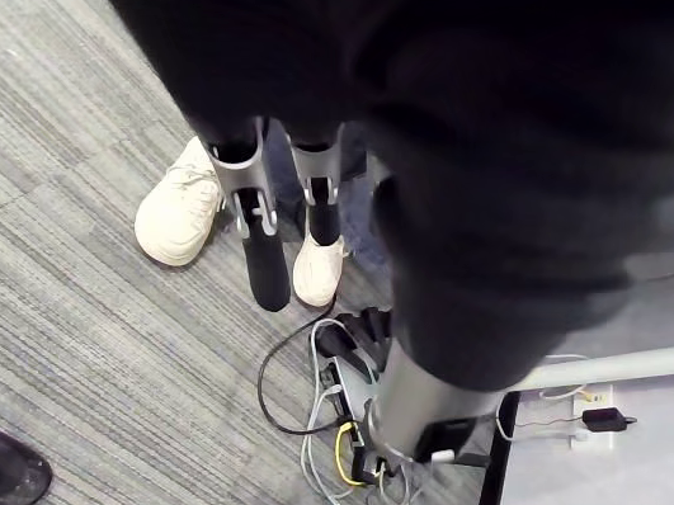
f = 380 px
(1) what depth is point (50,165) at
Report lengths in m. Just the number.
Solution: 0.602
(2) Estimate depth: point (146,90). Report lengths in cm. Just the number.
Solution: 71.7
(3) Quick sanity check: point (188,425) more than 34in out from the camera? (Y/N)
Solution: N.
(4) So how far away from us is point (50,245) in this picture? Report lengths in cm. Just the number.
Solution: 56.7
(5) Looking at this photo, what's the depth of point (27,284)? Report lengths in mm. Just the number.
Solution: 536
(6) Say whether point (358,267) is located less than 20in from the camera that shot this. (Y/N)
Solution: N.
